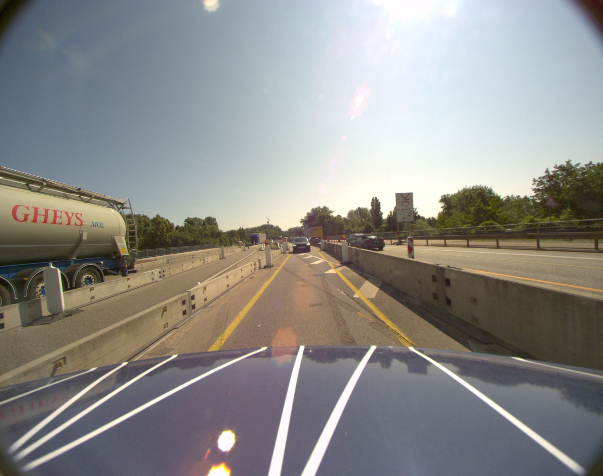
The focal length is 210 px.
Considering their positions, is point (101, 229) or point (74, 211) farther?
point (101, 229)

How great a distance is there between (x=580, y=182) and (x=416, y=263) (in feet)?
58.0

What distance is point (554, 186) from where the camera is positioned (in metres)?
19.4

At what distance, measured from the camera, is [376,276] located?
710 cm

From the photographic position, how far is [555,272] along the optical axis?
6.95m

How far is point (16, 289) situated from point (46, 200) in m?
2.77

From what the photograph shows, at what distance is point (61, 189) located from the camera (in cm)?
668

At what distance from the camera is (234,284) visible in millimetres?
7113

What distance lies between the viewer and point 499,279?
6567mm

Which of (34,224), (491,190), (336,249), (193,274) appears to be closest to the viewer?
(34,224)

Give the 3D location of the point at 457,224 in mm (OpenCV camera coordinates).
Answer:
(17424, -1777, 23843)

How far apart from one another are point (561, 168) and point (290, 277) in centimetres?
2785

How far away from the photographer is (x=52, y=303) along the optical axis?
16.0 feet

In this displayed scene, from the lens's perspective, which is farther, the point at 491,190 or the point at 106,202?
the point at 491,190

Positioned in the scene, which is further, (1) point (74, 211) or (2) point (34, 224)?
(1) point (74, 211)

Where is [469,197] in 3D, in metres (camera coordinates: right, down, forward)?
(49.43, -12.66, 62.61)

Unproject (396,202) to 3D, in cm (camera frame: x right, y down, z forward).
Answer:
(1227, -494, 2769)

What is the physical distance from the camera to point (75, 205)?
7.31 meters

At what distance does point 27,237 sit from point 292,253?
18.6m

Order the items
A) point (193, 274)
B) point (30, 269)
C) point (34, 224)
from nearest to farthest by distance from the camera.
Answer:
point (34, 224) → point (30, 269) → point (193, 274)

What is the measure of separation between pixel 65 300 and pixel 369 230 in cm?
7005

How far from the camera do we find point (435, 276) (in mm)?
7775

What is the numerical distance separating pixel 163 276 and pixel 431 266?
12.4m
